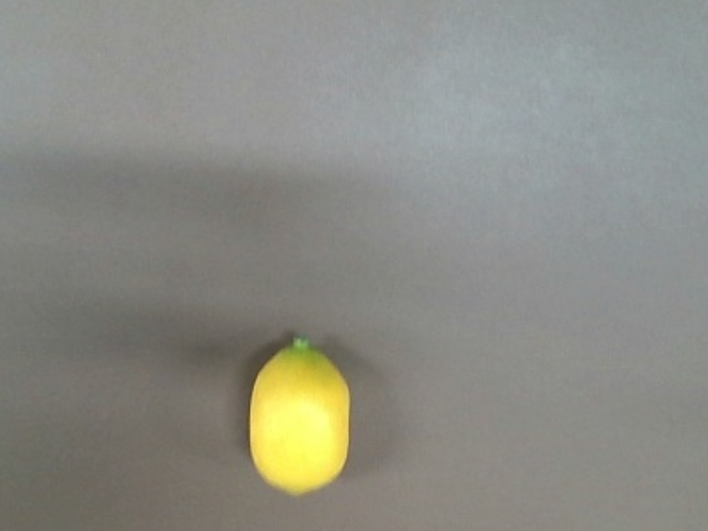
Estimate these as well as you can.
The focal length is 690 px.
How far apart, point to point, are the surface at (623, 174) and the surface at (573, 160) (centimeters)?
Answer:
roughly 3.0 centimeters
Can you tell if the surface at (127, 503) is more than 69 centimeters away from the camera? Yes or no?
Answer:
no
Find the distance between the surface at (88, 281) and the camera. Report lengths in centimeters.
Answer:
roughly 42.9 centimeters
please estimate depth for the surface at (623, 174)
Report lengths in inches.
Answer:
roughly 16.2 inches
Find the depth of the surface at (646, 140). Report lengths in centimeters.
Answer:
roughly 40.7 centimeters
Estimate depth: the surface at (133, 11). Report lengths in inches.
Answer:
roughly 15.8 inches
